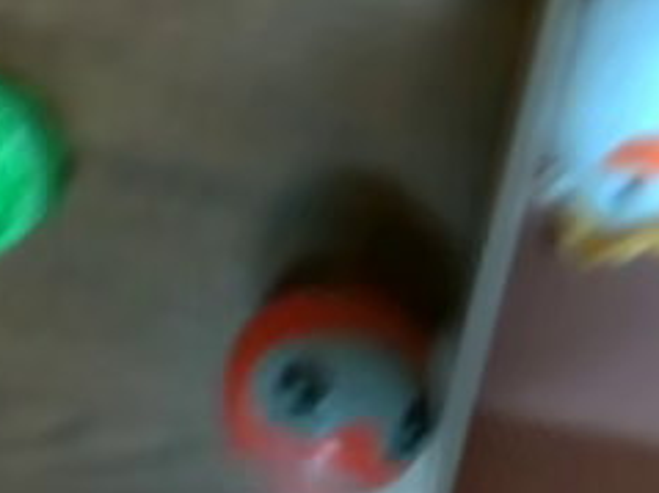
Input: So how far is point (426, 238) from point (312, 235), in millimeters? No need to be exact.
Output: 33
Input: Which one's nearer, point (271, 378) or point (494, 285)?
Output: point (494, 285)
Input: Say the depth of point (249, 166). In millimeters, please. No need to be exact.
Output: 258
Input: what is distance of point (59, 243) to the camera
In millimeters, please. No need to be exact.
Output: 278
